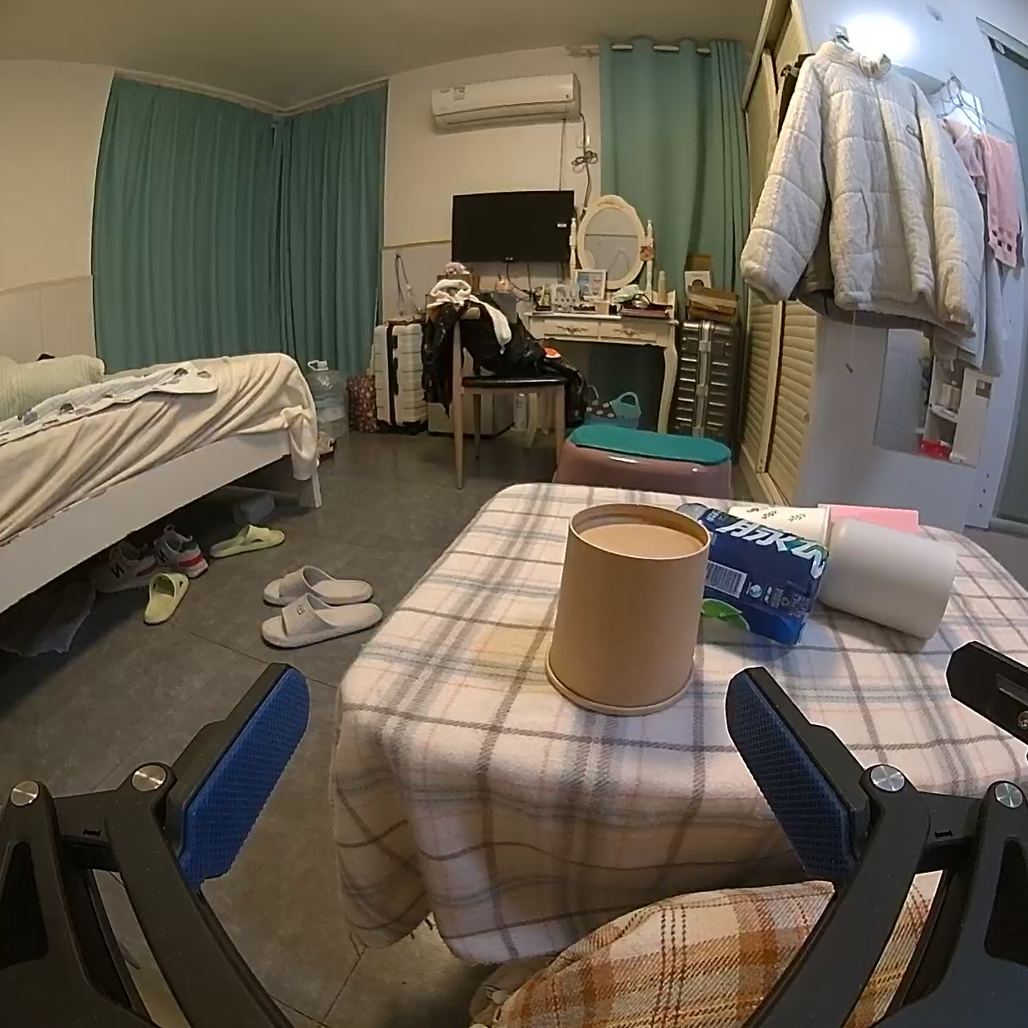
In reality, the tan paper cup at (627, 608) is 2.9 in wide.
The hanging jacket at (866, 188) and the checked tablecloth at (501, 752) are 51.1 in apart.
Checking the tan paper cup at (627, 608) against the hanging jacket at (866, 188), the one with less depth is the tan paper cup.
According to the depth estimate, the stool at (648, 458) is 34.5 in from the camera.
